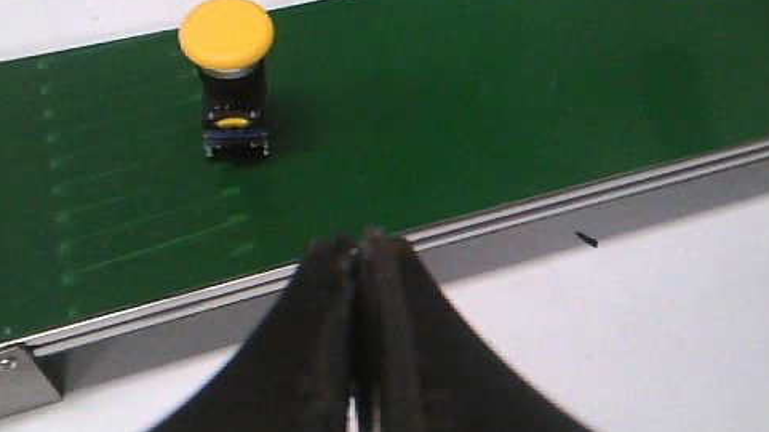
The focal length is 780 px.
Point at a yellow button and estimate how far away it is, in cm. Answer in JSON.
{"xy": [224, 34], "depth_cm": 30.8}
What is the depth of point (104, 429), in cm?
36.2
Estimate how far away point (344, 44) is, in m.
0.414
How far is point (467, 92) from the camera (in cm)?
40.0
